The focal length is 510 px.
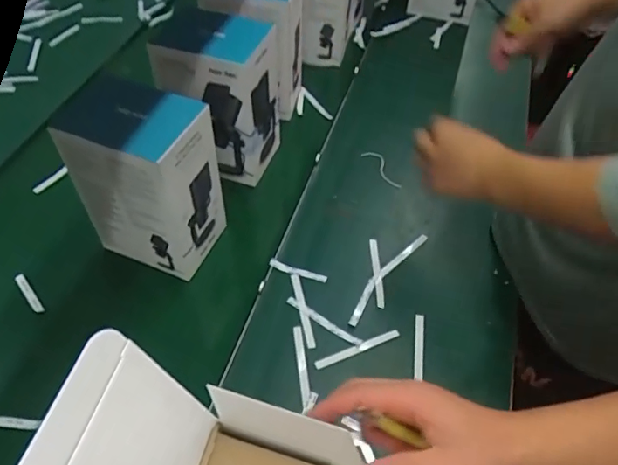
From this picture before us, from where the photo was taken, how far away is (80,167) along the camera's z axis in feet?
2.02

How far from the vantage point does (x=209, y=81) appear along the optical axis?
72.0 cm

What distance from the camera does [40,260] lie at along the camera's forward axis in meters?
0.88

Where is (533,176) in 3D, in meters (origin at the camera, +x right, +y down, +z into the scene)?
(0.238, -0.059, 0.538)

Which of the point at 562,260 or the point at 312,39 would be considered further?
the point at 312,39

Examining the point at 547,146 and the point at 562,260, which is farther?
the point at 547,146

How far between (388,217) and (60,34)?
913 millimetres

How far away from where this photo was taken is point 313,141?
1036 millimetres

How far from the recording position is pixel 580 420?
0.35m

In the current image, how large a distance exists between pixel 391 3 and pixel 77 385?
1.35m

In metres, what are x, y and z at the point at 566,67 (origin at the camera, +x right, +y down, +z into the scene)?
(0.587, -0.376, 1.160)

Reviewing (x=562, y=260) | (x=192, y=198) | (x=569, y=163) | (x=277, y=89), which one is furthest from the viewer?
(x=277, y=89)

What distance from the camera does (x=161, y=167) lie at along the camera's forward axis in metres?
0.56

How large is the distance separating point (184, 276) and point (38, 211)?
1.024ft

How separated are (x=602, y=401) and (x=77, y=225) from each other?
0.80m

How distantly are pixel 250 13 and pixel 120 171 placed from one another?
334 millimetres

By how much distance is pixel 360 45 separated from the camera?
3.910ft

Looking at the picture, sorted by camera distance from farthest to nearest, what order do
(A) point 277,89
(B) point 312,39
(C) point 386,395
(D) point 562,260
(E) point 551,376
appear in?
(B) point 312,39
(A) point 277,89
(E) point 551,376
(D) point 562,260
(C) point 386,395

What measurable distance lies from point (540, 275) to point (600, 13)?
39.1cm

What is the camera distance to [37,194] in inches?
32.96

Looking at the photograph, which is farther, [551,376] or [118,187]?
[551,376]

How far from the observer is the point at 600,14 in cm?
72.3

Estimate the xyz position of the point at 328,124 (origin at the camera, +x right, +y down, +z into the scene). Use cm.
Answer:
(4.0, -21.8, 102.9)
